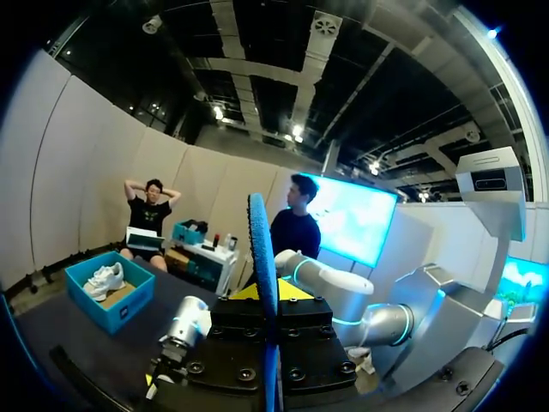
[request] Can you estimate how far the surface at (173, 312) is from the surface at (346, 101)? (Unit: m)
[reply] 5.02
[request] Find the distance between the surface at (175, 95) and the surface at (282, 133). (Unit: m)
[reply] 4.08
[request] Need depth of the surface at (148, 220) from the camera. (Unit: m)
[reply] 1.69
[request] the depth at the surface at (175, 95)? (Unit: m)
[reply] 4.49
